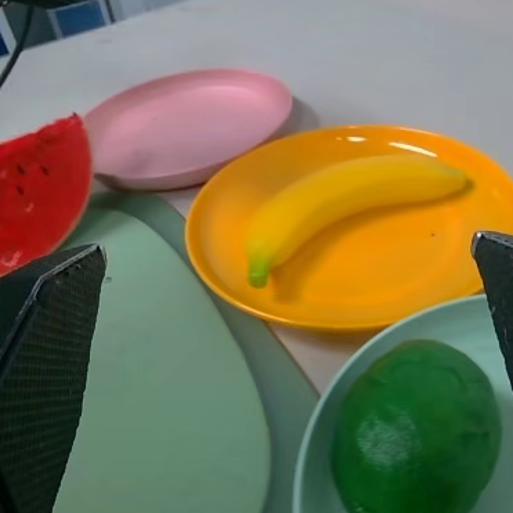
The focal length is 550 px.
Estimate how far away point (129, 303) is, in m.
0.313
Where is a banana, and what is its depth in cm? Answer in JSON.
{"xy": [350, 187], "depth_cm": 33.4}
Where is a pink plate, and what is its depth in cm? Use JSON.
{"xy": [169, 132], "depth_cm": 48.3}
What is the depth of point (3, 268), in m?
0.345
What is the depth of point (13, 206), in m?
0.343
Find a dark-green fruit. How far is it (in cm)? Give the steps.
Position in the image: (415, 452)
Endpoints: (337, 423), (497, 458)
Apparent size = √((497 − 337)² + (458 − 423)²) = 164 px
Physical size ≈ 5.2 cm
Depth = focal length × physical size / apparent size = 550 × 5.2 / 164 = 17.4 cm
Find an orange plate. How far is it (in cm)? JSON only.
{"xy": [380, 266], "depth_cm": 30.4}
